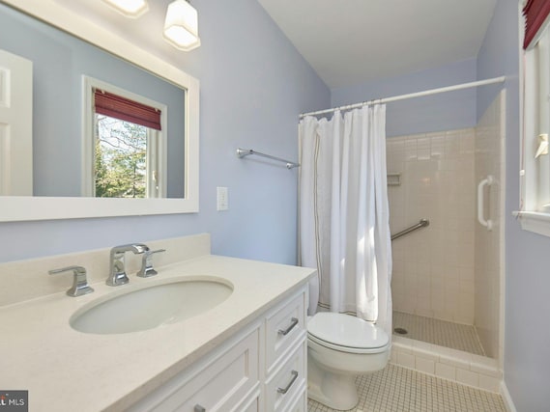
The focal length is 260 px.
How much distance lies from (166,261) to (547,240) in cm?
147

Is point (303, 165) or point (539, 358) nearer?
point (539, 358)

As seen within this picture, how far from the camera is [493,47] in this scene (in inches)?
69.9

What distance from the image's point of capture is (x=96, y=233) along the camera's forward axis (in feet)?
2.72

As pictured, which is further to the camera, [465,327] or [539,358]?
[465,327]

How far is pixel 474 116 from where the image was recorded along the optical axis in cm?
232

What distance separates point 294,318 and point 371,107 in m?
1.66

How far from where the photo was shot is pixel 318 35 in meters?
1.95

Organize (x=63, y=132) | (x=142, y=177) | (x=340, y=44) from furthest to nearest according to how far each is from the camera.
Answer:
(x=340, y=44) > (x=142, y=177) > (x=63, y=132)

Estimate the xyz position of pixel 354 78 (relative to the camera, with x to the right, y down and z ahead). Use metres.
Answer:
(0.79, -1.29, 2.62)

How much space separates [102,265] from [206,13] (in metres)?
1.22

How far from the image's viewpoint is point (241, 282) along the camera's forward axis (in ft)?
2.77

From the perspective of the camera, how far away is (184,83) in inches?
43.9

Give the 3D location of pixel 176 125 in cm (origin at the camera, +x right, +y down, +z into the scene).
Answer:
(-43, -35, 111)

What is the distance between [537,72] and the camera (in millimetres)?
1166

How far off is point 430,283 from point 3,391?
2.82 metres

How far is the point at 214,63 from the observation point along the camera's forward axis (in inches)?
50.9

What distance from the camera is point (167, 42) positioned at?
41.7 inches

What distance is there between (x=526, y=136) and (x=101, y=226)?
1.80 meters

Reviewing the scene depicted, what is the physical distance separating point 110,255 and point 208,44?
1065 millimetres

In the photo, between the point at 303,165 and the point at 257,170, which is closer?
the point at 257,170

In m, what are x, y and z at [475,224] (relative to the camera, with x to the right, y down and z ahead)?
(1.71, 0.16, 2.25)

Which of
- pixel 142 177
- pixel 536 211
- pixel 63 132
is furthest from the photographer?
pixel 536 211
